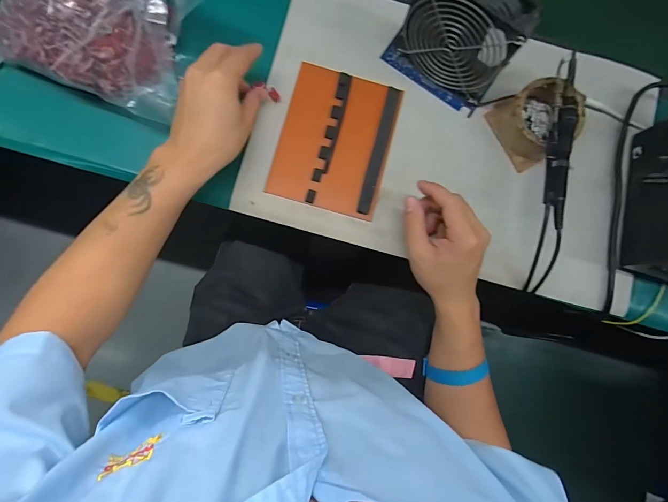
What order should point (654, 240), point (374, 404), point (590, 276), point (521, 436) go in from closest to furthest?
point (374, 404) < point (654, 240) < point (590, 276) < point (521, 436)

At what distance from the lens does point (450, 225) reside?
0.357m

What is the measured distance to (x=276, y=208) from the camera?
0.421 meters

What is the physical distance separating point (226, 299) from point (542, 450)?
88.9 cm

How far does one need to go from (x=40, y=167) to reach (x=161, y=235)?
1.259 meters

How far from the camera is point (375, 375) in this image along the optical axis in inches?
16.75

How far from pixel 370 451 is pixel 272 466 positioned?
0.266 feet

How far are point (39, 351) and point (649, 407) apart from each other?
0.978 m

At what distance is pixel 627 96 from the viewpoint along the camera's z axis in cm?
44.6

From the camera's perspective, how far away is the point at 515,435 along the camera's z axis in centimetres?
95.3

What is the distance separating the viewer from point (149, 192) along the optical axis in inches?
12.96

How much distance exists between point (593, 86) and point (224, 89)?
479 mm

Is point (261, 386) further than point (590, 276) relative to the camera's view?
No

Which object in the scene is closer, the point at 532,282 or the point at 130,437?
the point at 130,437

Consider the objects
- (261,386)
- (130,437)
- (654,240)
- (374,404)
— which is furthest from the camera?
(654,240)

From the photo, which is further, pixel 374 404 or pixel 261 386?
pixel 374 404

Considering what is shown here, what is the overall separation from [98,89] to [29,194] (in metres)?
1.183

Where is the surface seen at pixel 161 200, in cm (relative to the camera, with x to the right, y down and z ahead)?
(-16.2, -4.7, 33.4)

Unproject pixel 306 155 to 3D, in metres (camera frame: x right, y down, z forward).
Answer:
(-0.033, -0.115, 0.426)

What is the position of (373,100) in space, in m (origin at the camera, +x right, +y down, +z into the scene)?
(0.049, -0.185, 0.438)

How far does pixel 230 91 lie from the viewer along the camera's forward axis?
0.345 meters

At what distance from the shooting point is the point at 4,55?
37.9 centimetres

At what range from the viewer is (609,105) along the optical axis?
0.456 meters
